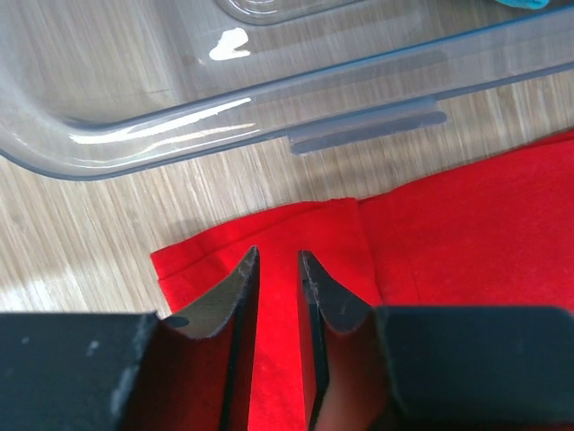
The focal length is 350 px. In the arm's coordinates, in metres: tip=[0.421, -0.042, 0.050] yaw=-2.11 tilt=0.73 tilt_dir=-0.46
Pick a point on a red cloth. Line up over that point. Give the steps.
Red cloth: at (475, 233)
Going straight down, the gripper lands at: (285, 242)
Gap right in the image ≈ 0.094 m
Gap up in the image ≈ 0.007 m
Image right, in the arm's axes = (cos(yaw), sin(yaw)) = (cos(-2.11), sin(-2.11)) = (-0.513, -0.858)
Image up, in the arm's axes = (-sin(yaw), cos(yaw)) = (0.858, -0.513)
Move = gap right · image right + gap up · image up = 0.094 · (-0.513, -0.858) + 0.007 · (0.858, -0.513) = (-0.042, -0.084) m
Target = tip + move = (0.421, -0.042) + (-0.042, -0.084) = (0.379, -0.126) m
Length of the move = √((-0.042)² + (-0.084)²) = 0.094 m
Already lined up (within 0.02 m)? 0.094 ≥ 0.02, so no
